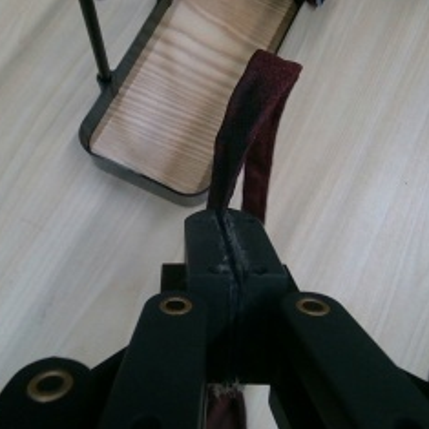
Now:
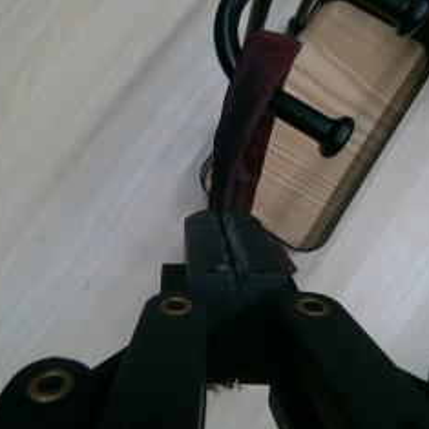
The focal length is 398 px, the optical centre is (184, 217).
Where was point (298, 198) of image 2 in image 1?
[187, 149]
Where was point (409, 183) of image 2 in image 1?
[298, 123]
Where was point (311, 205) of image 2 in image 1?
[201, 154]
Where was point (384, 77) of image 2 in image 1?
[258, 27]
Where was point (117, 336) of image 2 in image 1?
[12, 320]
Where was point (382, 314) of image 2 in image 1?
[288, 255]
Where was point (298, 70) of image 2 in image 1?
[174, 29]
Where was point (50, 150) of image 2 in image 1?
out of view
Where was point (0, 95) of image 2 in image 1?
out of view
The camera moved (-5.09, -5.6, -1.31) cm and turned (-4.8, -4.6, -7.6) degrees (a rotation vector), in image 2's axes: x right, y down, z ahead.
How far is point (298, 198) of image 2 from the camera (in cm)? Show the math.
Match in image 1: (187, 149)
Lens distortion: small
Corrected for the turn = (187, 149) rotated by (4.8, 4.6, 7.6) degrees = (231, 117)
Shift in y = 117 − 198 = -81 px
Pixels from centre = 117 − 217 = -100 px
Depth = (focal length × move down − pixels from centre × move ahead) ÷ shift = (398 × (-5.6) − (-100) × (-1.31)) ÷ (-81) = (-2228.8 − 131) ÷ (-81) = -2359.8 ÷ (-81) = 29.1 cm
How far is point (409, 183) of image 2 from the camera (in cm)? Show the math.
Match in image 1: (298, 123)
Lens distortion: small
Corrected for the turn = (298, 123) rotated by (4.8, 4.6, 7.6) degrees = (351, 103)
Shift in y = 103 − 183 = -80 px
Pixels from centre = 103 − 217 = -114 px
Depth = (focal length × move down − pixels from centre × move ahead) ÷ shift = (398 × (-5.6) − (-114) × (-1.31)) ÷ (-80) = (-2228.8 − 149.34) ÷ (-80) = -2378.14 ÷ (-80) = 29.7 cm
